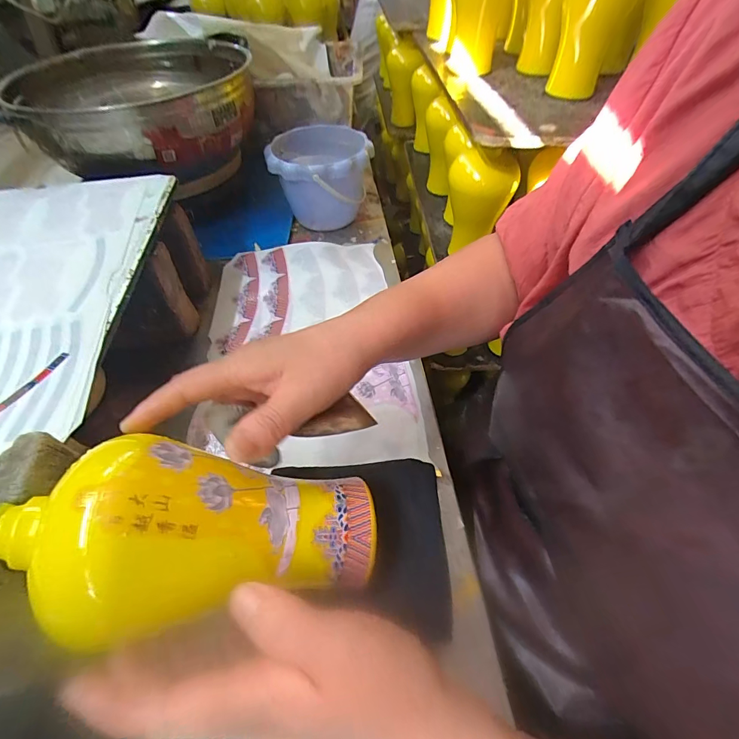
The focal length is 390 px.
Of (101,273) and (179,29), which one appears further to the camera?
(179,29)

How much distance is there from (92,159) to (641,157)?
59.3 centimetres

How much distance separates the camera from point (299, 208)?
60.0 centimetres

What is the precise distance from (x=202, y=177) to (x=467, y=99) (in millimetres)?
414

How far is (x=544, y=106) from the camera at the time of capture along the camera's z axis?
1.819 feet

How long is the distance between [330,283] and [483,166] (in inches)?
11.20

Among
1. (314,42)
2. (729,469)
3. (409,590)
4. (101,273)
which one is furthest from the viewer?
(314,42)

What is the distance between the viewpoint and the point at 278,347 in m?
0.238

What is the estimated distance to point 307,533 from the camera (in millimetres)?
220

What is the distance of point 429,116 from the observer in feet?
2.574

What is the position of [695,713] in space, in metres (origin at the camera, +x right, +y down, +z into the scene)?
(0.142, 0.150, 0.168)

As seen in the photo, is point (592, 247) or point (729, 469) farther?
point (592, 247)

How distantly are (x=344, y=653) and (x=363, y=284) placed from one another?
0.460 metres

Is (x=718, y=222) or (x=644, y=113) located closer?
(x=718, y=222)

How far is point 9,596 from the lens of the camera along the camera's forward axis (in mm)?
182

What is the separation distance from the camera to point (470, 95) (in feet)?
1.932

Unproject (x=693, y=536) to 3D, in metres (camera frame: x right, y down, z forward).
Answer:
(0.134, 0.069, 0.160)

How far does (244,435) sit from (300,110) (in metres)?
0.800

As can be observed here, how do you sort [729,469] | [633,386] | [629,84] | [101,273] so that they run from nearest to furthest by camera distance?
[729,469] → [633,386] → [629,84] → [101,273]

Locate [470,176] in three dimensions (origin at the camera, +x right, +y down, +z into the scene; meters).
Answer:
(0.154, -0.293, 0.586)

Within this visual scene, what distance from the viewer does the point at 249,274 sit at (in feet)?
1.851

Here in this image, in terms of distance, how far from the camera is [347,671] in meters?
0.161

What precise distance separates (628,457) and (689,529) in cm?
3.5
